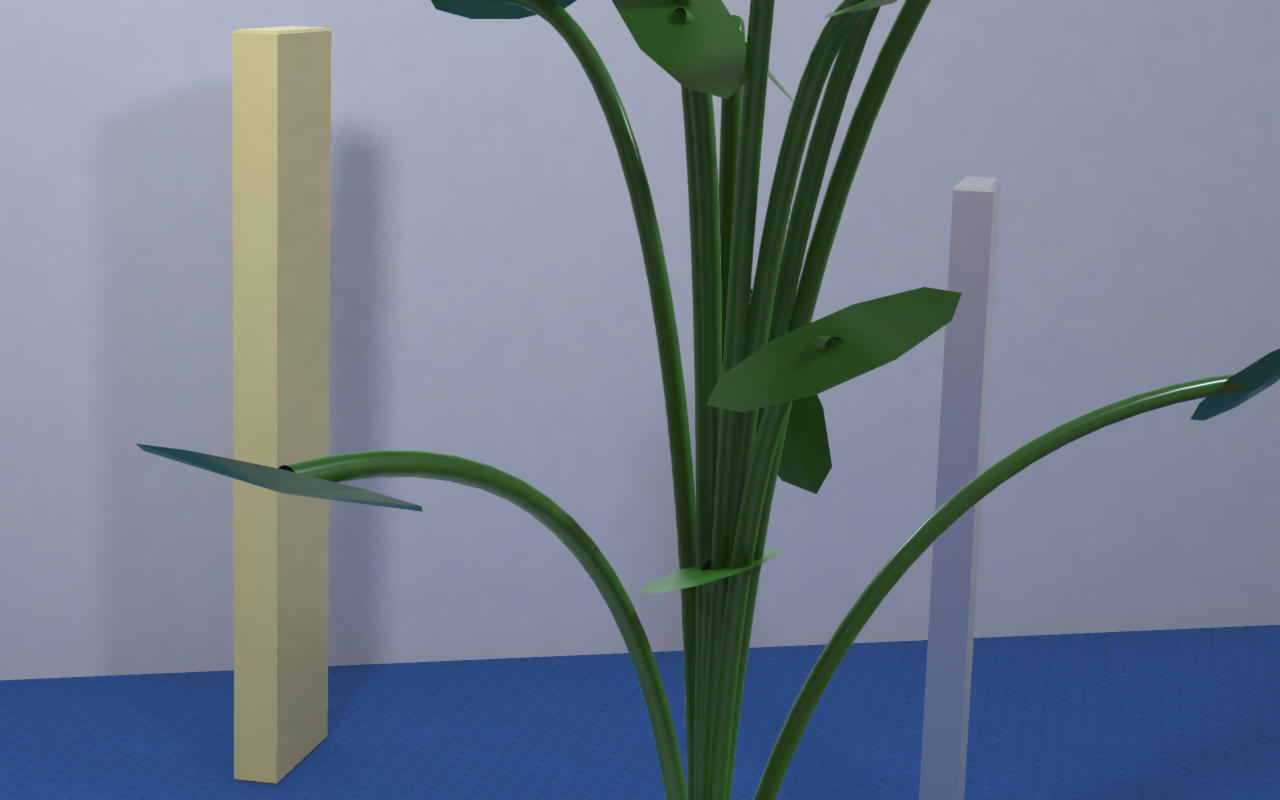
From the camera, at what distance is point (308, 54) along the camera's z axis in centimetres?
290.9

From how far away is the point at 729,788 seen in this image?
0.428 m

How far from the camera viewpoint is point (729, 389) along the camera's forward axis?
378 mm

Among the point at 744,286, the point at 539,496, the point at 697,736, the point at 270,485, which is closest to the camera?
the point at 270,485

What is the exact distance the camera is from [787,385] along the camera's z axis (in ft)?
1.229

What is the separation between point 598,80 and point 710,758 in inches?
5.02

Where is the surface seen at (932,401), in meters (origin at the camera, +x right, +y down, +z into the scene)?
(0.460, 0.002, 3.638)

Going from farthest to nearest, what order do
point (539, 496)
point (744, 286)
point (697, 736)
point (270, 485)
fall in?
point (697, 736), point (744, 286), point (539, 496), point (270, 485)

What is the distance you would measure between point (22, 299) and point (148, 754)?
2.234ft

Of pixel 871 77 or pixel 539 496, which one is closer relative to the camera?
pixel 539 496

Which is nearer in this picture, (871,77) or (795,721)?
(871,77)

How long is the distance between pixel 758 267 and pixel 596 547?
0.057 metres

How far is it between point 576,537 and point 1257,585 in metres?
3.628

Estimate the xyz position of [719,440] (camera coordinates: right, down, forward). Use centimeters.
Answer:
(1.4, 0.7, 40.9)

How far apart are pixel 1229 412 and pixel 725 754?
3.476 m

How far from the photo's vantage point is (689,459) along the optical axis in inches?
16.76

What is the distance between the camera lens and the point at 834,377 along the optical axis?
372 millimetres

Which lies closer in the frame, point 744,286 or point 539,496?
point 539,496

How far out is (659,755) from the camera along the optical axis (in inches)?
16.33

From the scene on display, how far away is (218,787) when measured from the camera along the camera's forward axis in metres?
2.968

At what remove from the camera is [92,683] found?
3368 mm

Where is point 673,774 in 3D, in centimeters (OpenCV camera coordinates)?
(0.6, 6.7, 41.6)

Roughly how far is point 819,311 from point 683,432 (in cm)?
315.4
